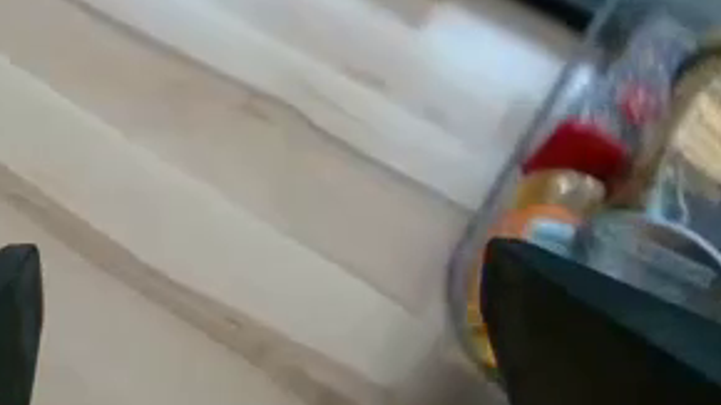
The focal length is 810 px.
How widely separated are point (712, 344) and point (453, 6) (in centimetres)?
36.2

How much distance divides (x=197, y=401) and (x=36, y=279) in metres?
0.209

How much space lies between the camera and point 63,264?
1.013ft

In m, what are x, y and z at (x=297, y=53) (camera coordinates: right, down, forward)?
(-0.031, -0.072, 0.389)

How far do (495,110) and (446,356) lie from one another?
0.127 metres

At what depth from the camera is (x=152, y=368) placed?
0.979ft

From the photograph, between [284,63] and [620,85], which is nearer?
[620,85]

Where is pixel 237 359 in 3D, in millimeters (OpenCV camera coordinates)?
(-47, 59, 308)

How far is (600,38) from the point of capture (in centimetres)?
43.0

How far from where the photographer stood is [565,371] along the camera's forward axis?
95mm

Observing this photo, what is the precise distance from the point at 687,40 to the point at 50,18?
0.283 m

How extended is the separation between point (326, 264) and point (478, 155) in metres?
0.093

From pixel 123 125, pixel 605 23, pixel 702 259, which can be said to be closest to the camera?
pixel 702 259

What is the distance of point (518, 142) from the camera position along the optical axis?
391mm

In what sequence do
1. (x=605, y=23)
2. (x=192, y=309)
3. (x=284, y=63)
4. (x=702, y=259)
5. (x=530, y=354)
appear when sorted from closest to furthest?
(x=530, y=354) < (x=702, y=259) < (x=192, y=309) < (x=284, y=63) < (x=605, y=23)

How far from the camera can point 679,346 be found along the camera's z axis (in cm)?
8.1

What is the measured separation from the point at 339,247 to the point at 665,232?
0.126 meters

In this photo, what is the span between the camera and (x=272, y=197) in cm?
34.6

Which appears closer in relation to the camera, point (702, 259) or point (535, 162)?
point (702, 259)

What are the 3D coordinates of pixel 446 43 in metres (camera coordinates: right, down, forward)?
(0.041, -0.079, 0.414)

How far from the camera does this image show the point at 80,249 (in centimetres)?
31.3

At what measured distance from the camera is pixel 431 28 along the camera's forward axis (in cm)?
41.6

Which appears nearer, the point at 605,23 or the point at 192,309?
the point at 192,309
